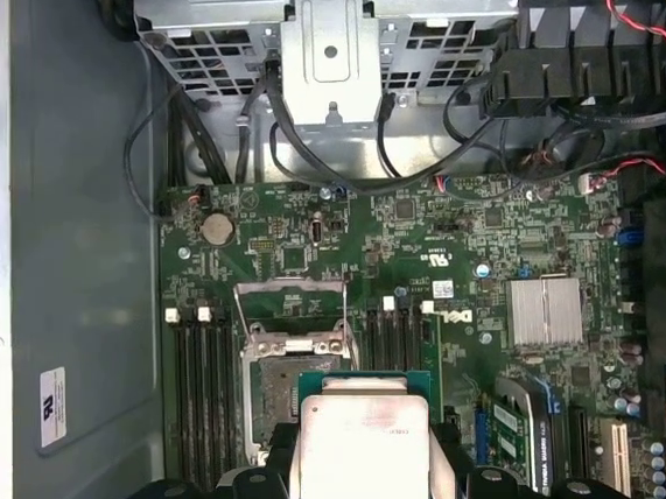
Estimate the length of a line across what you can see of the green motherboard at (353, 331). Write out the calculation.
Real size ≈ 30.1 cm
Edges: (162, 331), (624, 333)
Size in the image = √((624 - 162)² + (333 - 331)²) = 462 px
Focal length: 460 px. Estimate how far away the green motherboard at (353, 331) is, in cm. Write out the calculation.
Depth = focal length × real size / size in the image = 460 × 30.1 / 462 = 30.0 cm
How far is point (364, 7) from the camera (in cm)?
23.2
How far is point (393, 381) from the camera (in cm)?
15.9
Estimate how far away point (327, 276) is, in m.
0.302
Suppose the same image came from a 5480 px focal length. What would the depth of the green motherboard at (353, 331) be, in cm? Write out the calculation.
Depth = focal length × real size / size in the image = 5480 × 30.1 / 462 = 357.0 cm
